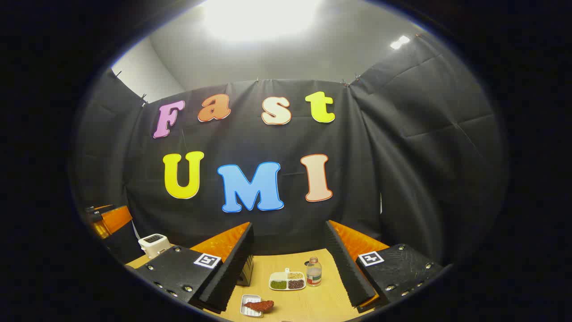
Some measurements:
* **closest between pixel [323, 201] and pixel [339, 63]:** pixel [323, 201]
* **d(pixel [368, 86], pixel [210, 229]):** 145.9 cm
* **distance from camera to pixel [271, 172]:** 77.5 cm
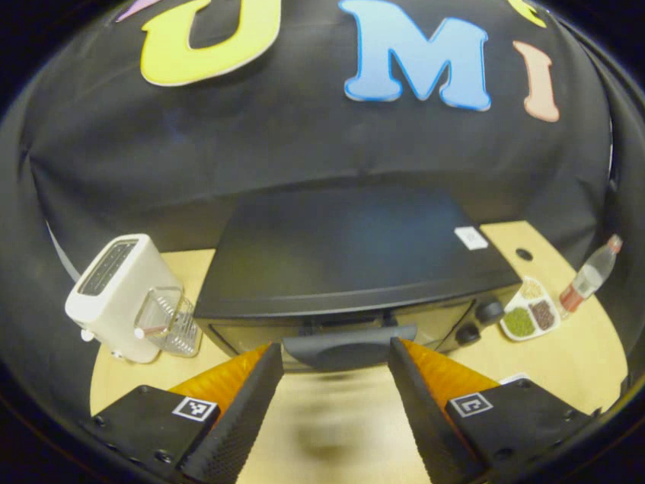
* **closest between pixel [263, 202] and the black electric oven at pixel [352, 266]:** the black electric oven at pixel [352, 266]
* **d(the black electric oven at pixel [352, 266], pixel [327, 403]):** 21.1 cm
* **distance from camera to pixel [269, 235]:** 24.2 cm
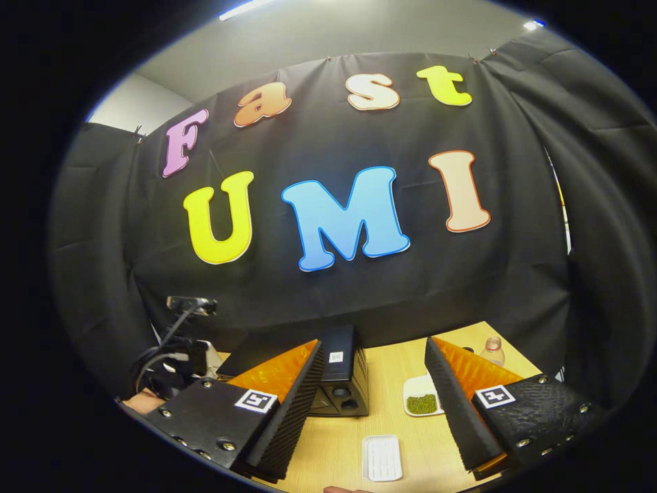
* **closest between pixel [220, 315] and pixel [512, 224]:** pixel [512, 224]
* **d(pixel [220, 315], pixel [369, 371]):** 57.2 cm
* **distance from camera to pixel [369, 371]:** 54.4 cm
